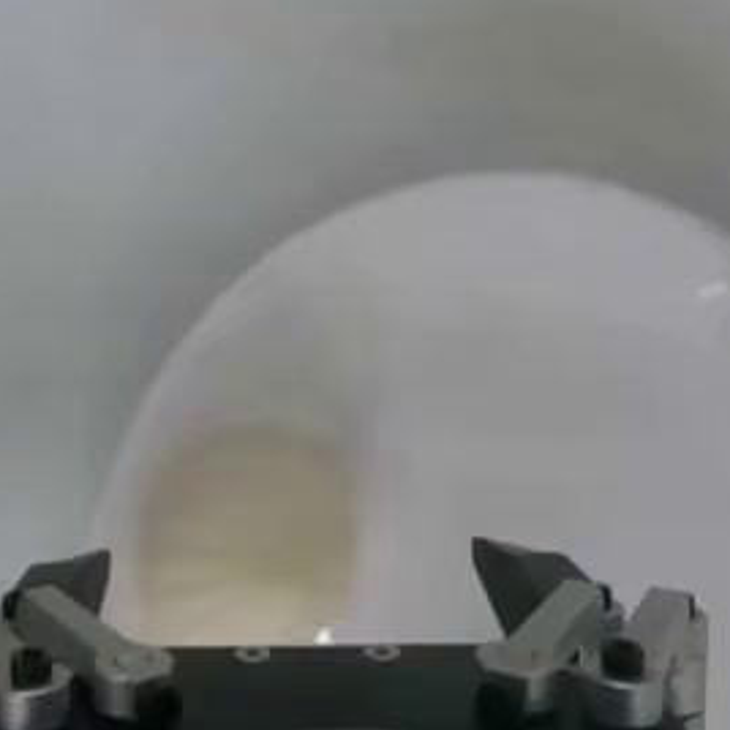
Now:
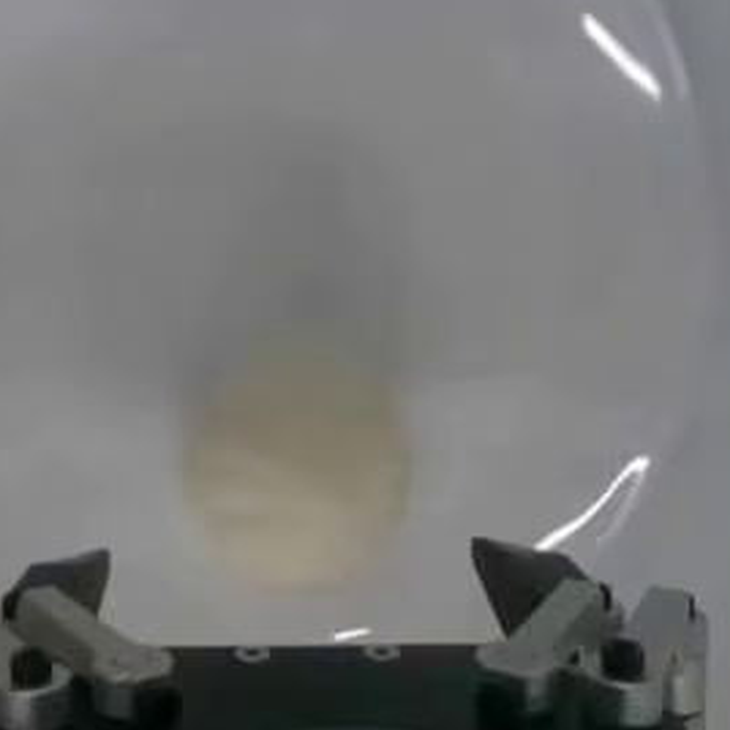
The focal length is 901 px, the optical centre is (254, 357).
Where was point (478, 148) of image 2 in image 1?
[680, 510]
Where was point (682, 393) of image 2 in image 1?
out of view
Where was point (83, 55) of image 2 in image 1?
[342, 416]
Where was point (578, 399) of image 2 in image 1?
out of view
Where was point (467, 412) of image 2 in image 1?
out of view
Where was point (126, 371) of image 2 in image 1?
hidden
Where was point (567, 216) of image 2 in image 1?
out of view
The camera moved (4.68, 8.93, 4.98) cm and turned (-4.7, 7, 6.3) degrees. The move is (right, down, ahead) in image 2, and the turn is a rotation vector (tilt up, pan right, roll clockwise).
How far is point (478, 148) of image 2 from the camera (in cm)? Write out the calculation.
Match in image 1: (680, 510)
Lens distortion: small
With the camera's turn undone = (680, 510) rotated by (4.7, -7, -6.3) degrees = (559, 390)
Shift in y = 390 − 148 = 242 px
Pixels from centre = 390 − 357 = 33 px
Depth = (focal length × move down − pixels from centre × move ahead) / shift = (901 × 8.93 − 33 × 4.98) / 242 = (8045.93 − 164.34) / 242 = 7881.59 / 242 = 32.6 cm
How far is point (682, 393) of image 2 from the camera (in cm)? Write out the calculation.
Match in image 1: out of view, so can't triangulate
Depth by eye ≈ 34.9 cm
